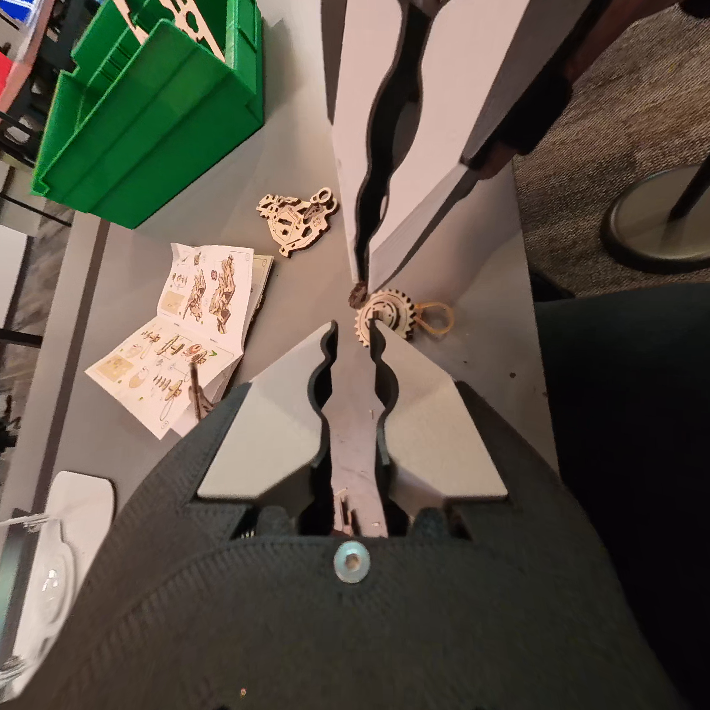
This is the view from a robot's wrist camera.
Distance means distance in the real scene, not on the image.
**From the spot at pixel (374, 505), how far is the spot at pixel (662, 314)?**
18.8 centimetres

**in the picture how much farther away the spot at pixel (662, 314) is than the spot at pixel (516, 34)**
8.3 centimetres

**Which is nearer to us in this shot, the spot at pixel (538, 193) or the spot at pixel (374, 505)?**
The spot at pixel (374, 505)

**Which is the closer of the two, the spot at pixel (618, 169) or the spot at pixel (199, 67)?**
The spot at pixel (199, 67)

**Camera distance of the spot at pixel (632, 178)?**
71.2 centimetres

